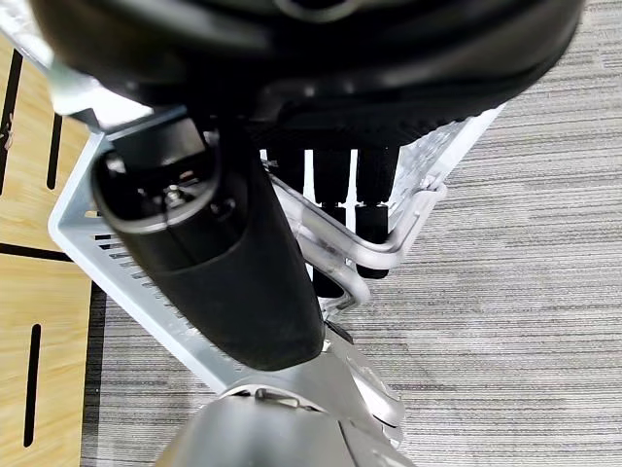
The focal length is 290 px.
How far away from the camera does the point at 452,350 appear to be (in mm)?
558

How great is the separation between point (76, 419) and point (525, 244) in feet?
2.997

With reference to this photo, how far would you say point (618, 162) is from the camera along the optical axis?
56.9 centimetres

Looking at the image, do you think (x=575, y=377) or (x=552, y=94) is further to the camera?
(x=552, y=94)

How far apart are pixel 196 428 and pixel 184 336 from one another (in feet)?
0.641

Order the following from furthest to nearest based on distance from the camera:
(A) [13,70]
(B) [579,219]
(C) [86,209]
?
(B) [579,219] → (A) [13,70] → (C) [86,209]

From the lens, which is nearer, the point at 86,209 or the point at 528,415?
the point at 86,209

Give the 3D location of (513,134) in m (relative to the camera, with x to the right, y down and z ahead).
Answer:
(0.421, -0.223, 0.607)

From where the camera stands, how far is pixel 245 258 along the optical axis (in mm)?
58

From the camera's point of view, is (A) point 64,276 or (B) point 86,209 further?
(A) point 64,276

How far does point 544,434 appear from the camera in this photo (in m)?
0.514

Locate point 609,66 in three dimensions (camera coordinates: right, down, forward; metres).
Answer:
(0.631, -0.369, 0.600)

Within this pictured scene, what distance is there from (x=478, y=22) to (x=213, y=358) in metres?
0.291

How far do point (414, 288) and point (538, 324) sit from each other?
0.229m

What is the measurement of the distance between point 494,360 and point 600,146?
0.476 m

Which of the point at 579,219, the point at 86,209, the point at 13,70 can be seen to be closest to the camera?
the point at 86,209

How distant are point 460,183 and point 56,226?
65.1 centimetres

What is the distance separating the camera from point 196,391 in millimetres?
611

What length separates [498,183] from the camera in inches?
23.46

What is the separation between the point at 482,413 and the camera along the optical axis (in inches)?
21.02

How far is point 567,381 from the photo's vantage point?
523 mm

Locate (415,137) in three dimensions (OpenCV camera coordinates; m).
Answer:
(0.025, -0.025, 0.070)

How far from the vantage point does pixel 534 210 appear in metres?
0.578
